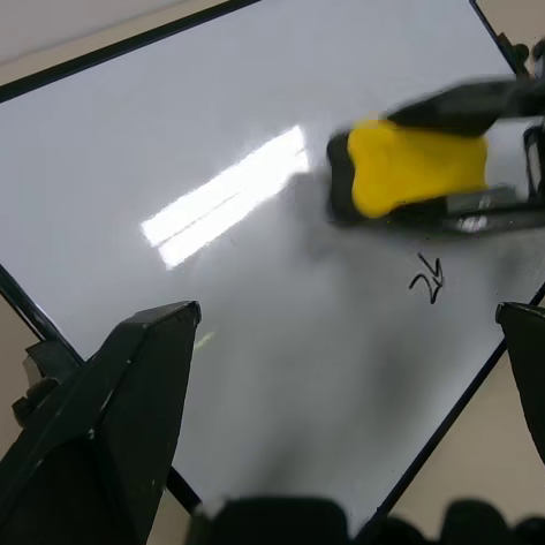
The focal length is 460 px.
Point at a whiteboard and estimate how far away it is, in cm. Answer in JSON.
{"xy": [156, 178], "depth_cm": 15.8}
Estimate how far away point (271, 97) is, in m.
0.188
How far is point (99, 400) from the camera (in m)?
0.062
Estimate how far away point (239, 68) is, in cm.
18.4
